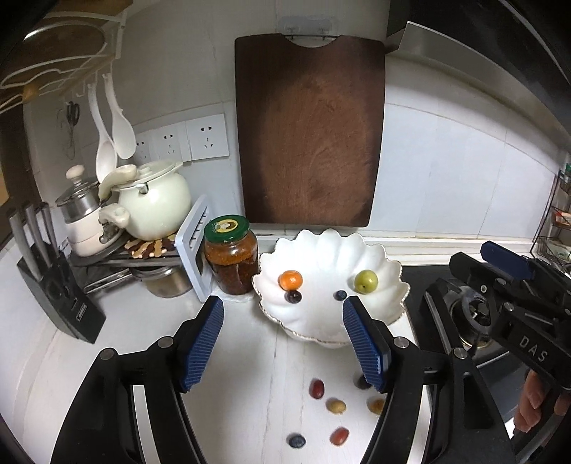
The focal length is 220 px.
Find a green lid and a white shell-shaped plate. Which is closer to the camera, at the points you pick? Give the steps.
Green lid: at (227, 230), depth ≈ 37.2 cm
White shell-shaped plate: at (321, 253), depth ≈ 49.7 cm
Comparison: 37.2 < 49.7
Closer: green lid
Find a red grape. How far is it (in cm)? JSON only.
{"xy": [317, 388], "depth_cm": 26.8}
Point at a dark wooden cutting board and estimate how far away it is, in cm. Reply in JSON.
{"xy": [309, 132], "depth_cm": 35.7}
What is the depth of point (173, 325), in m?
0.375
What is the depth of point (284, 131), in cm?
35.9
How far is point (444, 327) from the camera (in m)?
0.301
